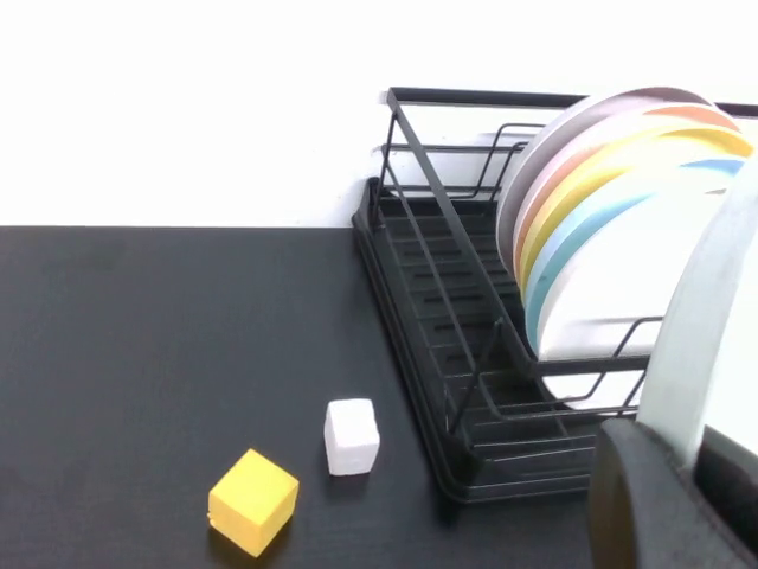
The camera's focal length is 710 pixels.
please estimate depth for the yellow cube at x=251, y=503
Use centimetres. about 40.6 cm
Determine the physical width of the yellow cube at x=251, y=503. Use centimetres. about 4.7 cm
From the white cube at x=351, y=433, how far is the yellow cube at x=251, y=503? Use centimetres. about 8.0 cm
